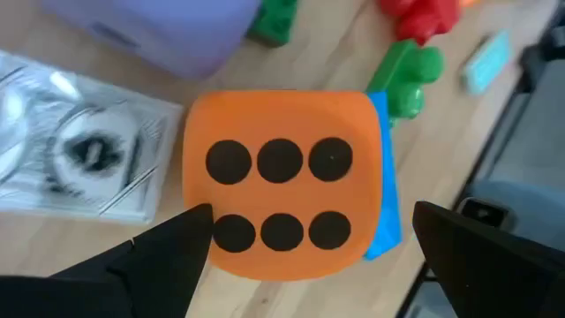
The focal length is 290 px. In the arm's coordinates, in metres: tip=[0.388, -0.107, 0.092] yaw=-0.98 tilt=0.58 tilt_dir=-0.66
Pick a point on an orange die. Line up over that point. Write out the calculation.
Orange die: at (282, 180)
Going straight down, the gripper lands at: (311, 211)
Error right in the image ≈ -0.010 m
Error up in the image ≈ 0.013 m
Image right, in the arm's axes = (cos(yaw), sin(yaw)) = (cos(-0.98), sin(-0.98)) = (0.557, -0.830)
Image up, in the arm's axes = (-sin(yaw), cos(yaw)) = (0.830, 0.557)
Move = error right × image right + error up × image up = -0.010 × (0.557, -0.830) + 0.013 × (0.830, 0.557) = (0.005, 0.016) m
Goal = tip + move = (0.388, -0.107) + (0.005, 0.016) = (0.393, -0.091) m
Distance to move = √(0.005² + 0.016²) = 0.017 m
Lined up to begin with (within 0.02 m)? 0.017 < 0.02, so yes
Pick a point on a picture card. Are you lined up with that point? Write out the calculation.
Picture card: at (79, 151)
Going straight down, the gripper lands at: (311, 211)
Error right in the image ≈ -0.076 m
Error up in the image ≈ 0.020 m
Image right, in the arm's axes = (cos(yaw), sin(yaw)) = (cos(-0.98), sin(-0.98)) = (0.557, -0.830)
Image up, in the arm's axes = (-sin(yaw), cos(yaw)) = (0.830, 0.557)
Move = error right × image right + error up × image up = -0.076 × (0.557, -0.830) + 0.020 × (0.830, 0.557) = (-0.026, 0.074) m
Goal = tip + move = (0.388, -0.107) + (-0.026, 0.074) = (0.362, -0.033) m
Distance to move = √((-0.026)² + 0.074²) = 0.078 m
Lined up (within 0.02 m)? 0.078 ≥ 0.02, so no
